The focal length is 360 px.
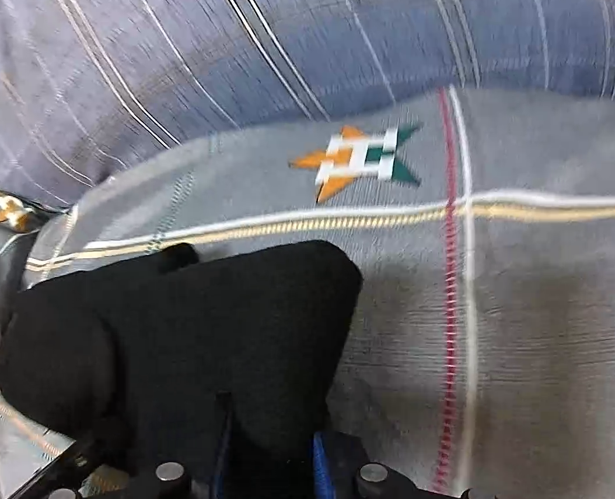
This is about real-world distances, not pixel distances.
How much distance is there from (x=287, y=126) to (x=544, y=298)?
271 millimetres

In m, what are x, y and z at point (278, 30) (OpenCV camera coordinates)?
(-0.019, -0.195, 0.274)

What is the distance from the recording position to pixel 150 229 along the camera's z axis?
31.3 cm

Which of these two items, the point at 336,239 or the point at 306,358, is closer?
the point at 306,358

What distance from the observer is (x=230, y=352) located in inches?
5.32

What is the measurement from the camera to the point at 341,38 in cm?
27.4

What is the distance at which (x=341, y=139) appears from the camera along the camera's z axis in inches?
11.81

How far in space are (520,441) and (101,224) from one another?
42.6 cm

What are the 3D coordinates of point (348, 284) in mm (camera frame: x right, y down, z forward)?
(16, 14, 141)

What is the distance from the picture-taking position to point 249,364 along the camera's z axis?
5.02 inches

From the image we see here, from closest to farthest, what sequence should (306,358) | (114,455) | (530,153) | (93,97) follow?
(306,358), (114,455), (530,153), (93,97)

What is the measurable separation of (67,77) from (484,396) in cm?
47.5

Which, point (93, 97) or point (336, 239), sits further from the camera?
point (93, 97)

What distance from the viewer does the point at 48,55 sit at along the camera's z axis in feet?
0.95

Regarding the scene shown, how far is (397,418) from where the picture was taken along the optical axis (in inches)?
6.26

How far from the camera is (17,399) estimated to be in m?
0.21

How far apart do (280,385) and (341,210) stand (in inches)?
5.84

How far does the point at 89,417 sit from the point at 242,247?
0.513 ft

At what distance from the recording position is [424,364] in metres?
0.17

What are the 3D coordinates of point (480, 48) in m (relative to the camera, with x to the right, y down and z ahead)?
(0.154, -0.181, 0.253)

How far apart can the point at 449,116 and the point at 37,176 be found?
0.53 metres

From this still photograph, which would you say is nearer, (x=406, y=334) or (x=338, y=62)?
(x=406, y=334)

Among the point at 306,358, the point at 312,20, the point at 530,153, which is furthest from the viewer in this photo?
the point at 312,20
